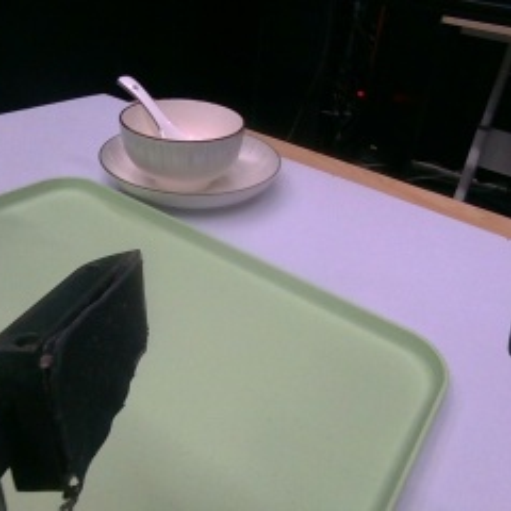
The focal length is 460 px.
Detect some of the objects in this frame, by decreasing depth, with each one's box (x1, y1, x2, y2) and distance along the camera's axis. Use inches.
1. white saucer: [100, 134, 281, 209]; 19.0 in
2. white spoon: [117, 77, 189, 141]; 17.9 in
3. white bowl: [119, 100, 245, 192]; 15.6 in

